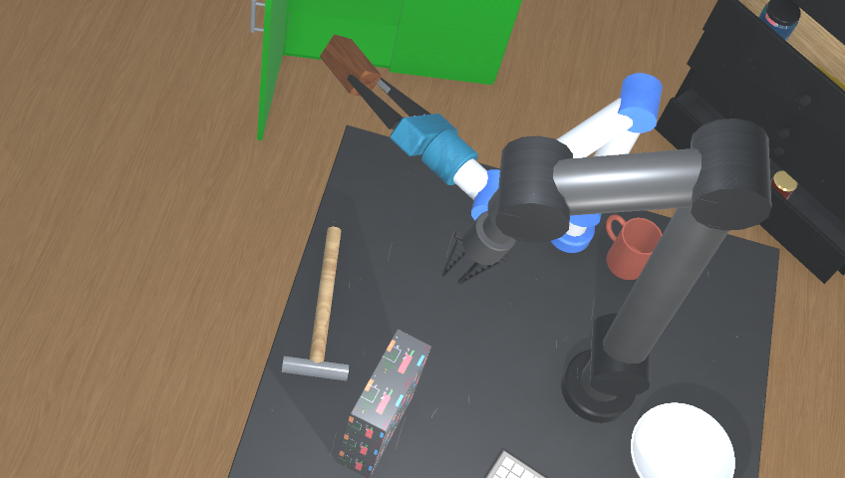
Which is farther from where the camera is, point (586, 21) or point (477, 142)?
point (586, 21)

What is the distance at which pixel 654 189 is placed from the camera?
151.0 cm

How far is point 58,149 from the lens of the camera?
3.110 m

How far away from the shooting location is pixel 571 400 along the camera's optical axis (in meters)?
2.061

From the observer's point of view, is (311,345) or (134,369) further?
(134,369)

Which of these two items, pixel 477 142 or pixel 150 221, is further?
pixel 477 142

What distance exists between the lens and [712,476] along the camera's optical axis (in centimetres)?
203.5

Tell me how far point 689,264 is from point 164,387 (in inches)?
61.68

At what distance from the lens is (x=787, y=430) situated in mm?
3028

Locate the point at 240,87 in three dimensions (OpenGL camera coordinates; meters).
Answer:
(-0.494, 0.413, -3.293)

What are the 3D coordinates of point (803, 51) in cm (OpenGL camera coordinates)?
(94.8, 46.7, -301.6)

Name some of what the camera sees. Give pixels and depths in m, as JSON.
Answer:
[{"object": "hammer", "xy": [322, 321], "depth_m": 2.065}, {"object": "box", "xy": [383, 403], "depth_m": 1.800}]

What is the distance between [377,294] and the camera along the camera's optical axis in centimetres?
213.5

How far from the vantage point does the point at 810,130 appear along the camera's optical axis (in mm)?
2948

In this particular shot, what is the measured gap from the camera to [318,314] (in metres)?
2.073

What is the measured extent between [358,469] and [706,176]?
79.3 centimetres

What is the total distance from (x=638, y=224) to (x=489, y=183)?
1.346ft

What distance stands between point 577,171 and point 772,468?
170.4 cm
